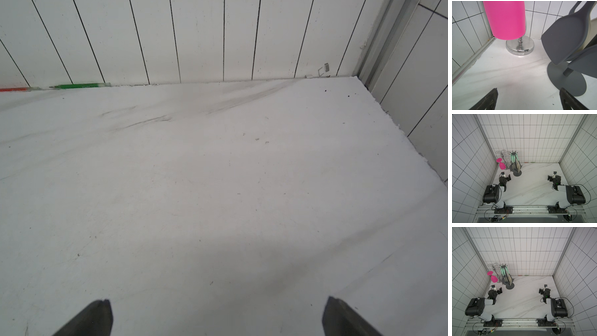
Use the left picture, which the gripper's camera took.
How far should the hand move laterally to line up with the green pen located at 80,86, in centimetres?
23.9cm left

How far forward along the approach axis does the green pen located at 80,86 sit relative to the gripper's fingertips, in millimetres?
354mm

